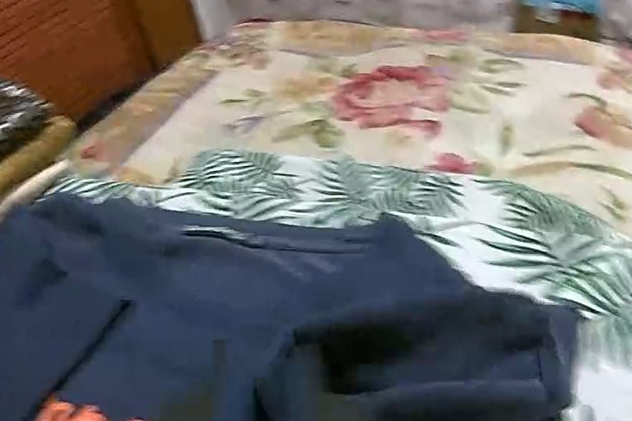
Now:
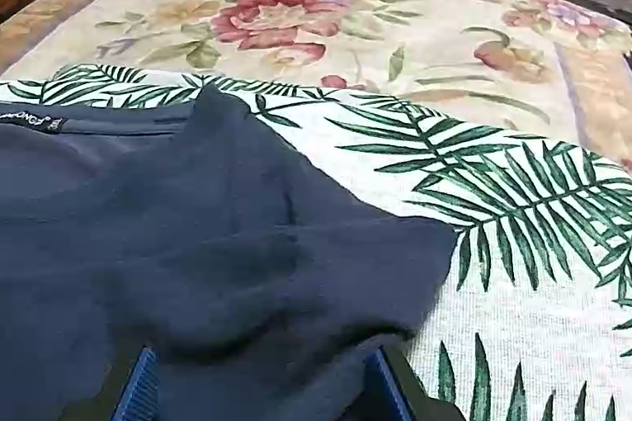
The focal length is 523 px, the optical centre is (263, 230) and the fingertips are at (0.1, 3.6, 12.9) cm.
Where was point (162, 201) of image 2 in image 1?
[353, 311]
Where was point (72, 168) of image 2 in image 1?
[276, 281]
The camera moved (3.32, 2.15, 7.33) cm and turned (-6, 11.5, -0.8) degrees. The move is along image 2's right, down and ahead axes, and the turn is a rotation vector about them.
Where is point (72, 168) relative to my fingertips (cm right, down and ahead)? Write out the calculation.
Same point in image 1: (276, 281)
Lens distortion: too large to triangulate
Depth by eye ≈ 19.7 cm
Right of the camera ≈ -7.6 cm
Down from the camera ≈ -2.4 cm
From the fingertips = (right, down, depth) - fingertips = (-7.6, -2.4, 19.7) - (0.1, 3.6, 12.9) = (-7.7, -6.0, 6.8) cm
Is that point where the fingertips would close? no
